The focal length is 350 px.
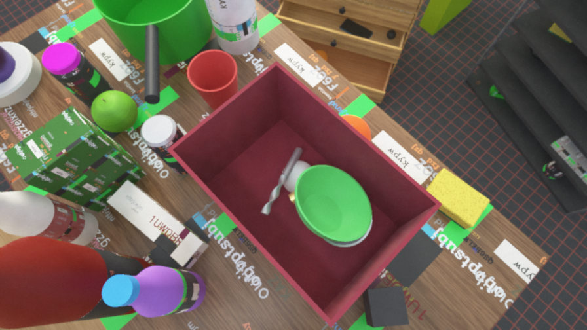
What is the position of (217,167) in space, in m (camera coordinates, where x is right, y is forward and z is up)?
(-0.132, 0.602, -0.004)

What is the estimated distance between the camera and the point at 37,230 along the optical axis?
47.2 centimetres

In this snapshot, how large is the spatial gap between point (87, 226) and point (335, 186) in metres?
0.407

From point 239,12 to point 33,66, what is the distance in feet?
1.397

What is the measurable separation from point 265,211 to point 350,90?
31.2 centimetres

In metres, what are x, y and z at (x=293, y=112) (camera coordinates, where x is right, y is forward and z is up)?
(0.001, 0.585, 0.089)

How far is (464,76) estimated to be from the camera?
5.854 ft

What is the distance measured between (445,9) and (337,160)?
1.499 m

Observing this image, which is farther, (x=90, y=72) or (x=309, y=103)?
(x=90, y=72)

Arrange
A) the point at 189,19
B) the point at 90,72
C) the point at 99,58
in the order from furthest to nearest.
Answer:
the point at 99,58
the point at 189,19
the point at 90,72

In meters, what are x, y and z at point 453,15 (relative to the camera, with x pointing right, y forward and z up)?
(0.863, 1.875, 0.807)

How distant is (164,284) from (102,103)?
1.177 feet

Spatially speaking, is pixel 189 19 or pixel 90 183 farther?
pixel 189 19

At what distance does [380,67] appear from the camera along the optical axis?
1.797 meters

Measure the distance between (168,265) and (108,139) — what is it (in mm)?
224

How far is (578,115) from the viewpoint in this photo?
1.382 meters

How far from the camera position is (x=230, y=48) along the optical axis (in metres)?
0.699

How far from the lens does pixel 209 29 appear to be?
2.369ft

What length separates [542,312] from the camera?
139.8 centimetres

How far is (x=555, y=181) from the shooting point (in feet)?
5.146

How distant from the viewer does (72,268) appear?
0.357 metres

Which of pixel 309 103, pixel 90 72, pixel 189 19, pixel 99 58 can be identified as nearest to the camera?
pixel 309 103

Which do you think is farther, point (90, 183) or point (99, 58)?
point (99, 58)
